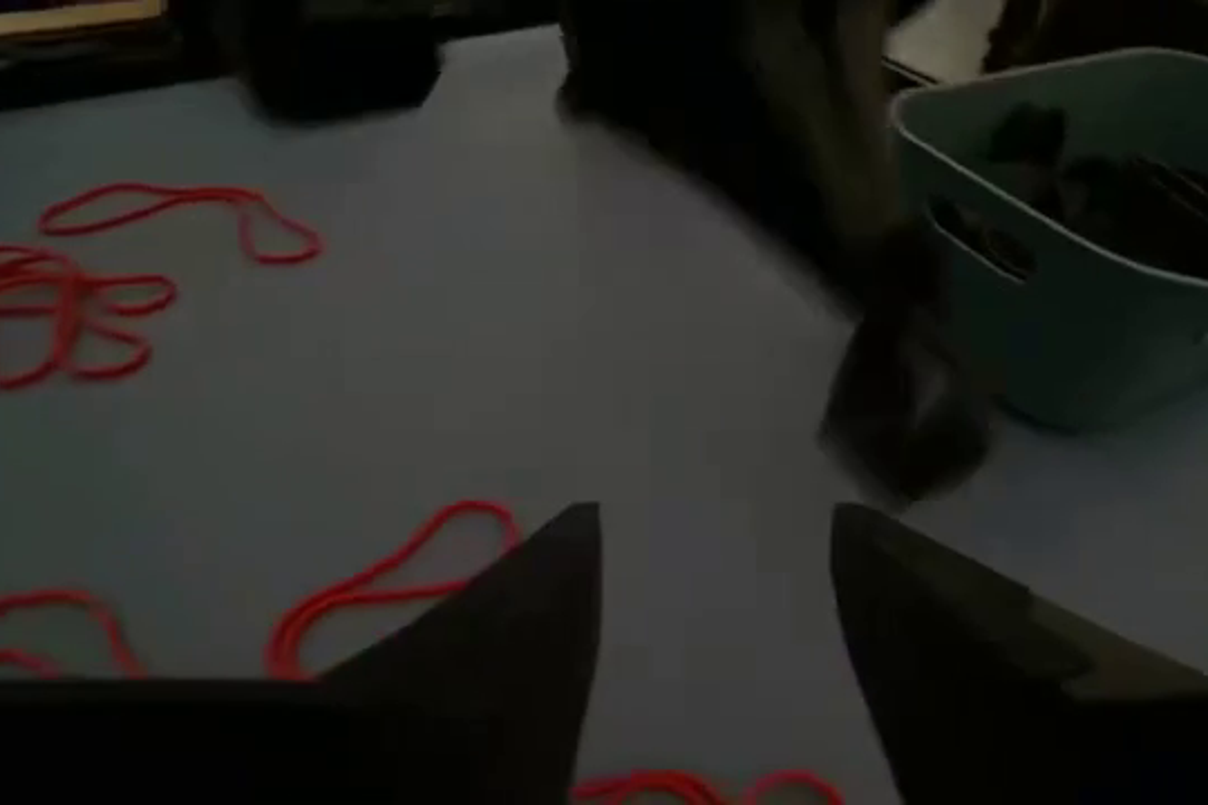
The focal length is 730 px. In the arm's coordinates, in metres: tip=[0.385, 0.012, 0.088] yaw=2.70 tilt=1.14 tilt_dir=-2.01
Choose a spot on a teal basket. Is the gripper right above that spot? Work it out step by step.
Teal basket: at (1092, 334)
Going straight down, the gripper lands at: (693, 767)
Offset right in the picture ≈ 0.129 m
Offset up in the picture ≈ 0.117 m
Picture right, in the arm's axes = (cos(yaw), sin(yaw)) = (cos(2.70), sin(2.70)) = (-0.904, 0.427)
Picture up, in the arm's axes = (-sin(yaw), cos(yaw)) = (-0.427, -0.904)
Move = offset right × picture right + offset up × picture up = 0.129 × (-0.904, 0.427) + 0.117 × (-0.427, -0.904) = (-0.167, -0.051) m
Target = tip + move = (0.385, 0.012) + (-0.167, -0.051) = (0.218, -0.039) m
Length of the move = √((-0.167)² + (-0.051)²) = 0.175 m
Lined up (within 0.02 m)? 0.175 ≥ 0.02, so no
